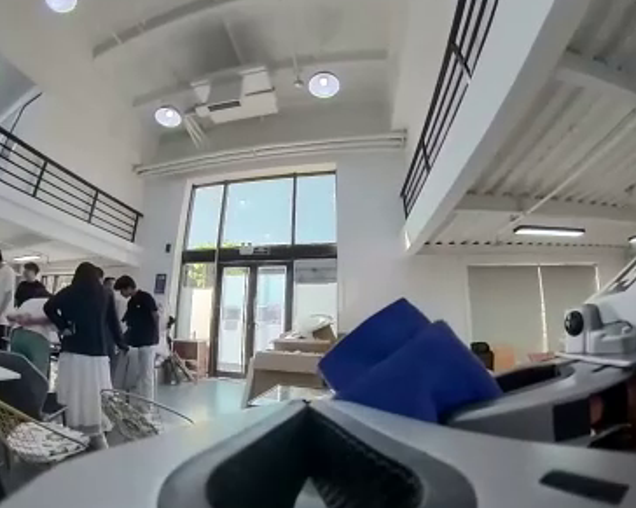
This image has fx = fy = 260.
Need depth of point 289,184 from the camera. Approximately 226.7 inches
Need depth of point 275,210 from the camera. Approximately 221.0 inches
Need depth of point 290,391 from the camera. Approximately 62.8 inches
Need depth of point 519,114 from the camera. Approximately 54.1 inches
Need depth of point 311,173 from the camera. Approximately 225.5 inches
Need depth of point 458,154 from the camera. Approximately 81.1 inches
